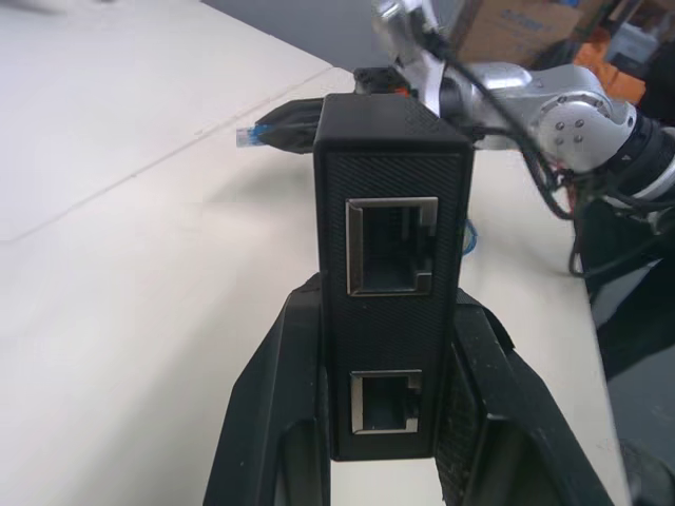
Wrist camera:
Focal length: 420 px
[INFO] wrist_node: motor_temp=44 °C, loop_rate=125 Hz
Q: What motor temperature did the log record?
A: The log recorded a motor temperature of 44 °C.
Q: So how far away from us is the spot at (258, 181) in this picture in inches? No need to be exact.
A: 13 inches
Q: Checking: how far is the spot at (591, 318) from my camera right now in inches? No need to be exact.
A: 14 inches
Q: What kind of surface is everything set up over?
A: A smooth white tabletop
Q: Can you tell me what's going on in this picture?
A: A black gripper holds a black block with two metal-rimmed square ports above a white table, with a silver robot arm in the background.
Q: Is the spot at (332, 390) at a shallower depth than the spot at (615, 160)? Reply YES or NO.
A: YES
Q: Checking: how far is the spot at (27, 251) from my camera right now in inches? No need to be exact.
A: 9 inches
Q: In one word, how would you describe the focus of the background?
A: Blurry
